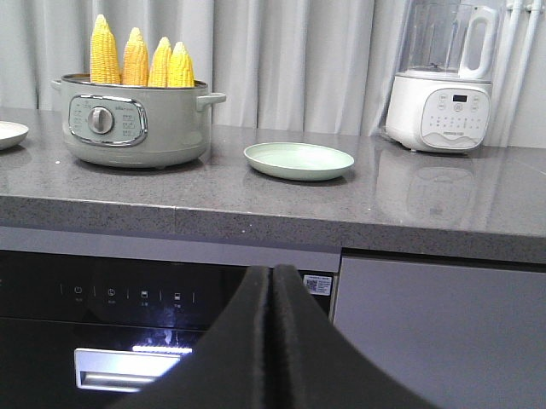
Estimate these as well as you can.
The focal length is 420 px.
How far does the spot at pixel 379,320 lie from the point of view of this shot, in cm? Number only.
62.3

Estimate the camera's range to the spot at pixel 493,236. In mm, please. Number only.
561

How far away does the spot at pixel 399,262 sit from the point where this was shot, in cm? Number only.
58.9

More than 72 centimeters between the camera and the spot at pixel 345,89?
yes

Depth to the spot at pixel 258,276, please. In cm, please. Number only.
10.8

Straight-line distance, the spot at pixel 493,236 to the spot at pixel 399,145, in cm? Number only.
54.9

